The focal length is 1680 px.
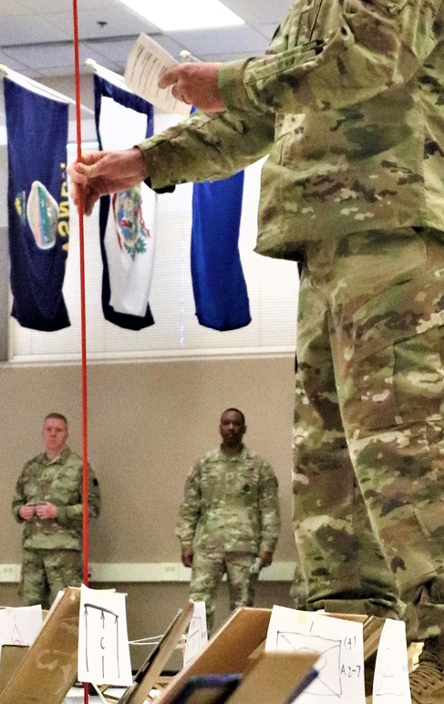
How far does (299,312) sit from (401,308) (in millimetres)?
257

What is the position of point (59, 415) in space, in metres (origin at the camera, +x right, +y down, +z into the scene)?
(-1.20, 0.47, 12.35)

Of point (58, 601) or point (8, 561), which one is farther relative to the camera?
point (8, 561)

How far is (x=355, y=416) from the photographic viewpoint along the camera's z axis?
2655 millimetres

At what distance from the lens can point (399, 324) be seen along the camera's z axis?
2.66 meters

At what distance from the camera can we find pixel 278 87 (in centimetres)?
256

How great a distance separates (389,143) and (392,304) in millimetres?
269

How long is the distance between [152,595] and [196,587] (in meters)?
0.88

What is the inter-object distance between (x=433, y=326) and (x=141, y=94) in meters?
0.67

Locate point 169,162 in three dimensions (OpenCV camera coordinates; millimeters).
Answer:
(-89, -317, 2831)

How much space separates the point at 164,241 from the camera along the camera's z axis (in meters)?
12.4

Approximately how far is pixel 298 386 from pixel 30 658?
2.21 feet

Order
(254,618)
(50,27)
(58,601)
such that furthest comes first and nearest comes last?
(50,27) > (58,601) > (254,618)

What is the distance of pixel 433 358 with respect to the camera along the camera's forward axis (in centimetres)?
268

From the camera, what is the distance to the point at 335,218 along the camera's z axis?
8.95ft

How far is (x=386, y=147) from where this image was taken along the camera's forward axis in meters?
2.73

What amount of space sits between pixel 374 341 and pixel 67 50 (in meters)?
9.62

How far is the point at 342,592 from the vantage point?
111 inches

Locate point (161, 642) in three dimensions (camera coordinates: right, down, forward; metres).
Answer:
(-0.07, 0.35, 2.03)

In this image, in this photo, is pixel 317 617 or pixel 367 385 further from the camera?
pixel 367 385

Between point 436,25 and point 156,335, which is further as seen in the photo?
point 156,335

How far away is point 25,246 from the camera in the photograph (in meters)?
10.2

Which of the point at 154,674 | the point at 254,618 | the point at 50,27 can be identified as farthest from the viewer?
the point at 50,27
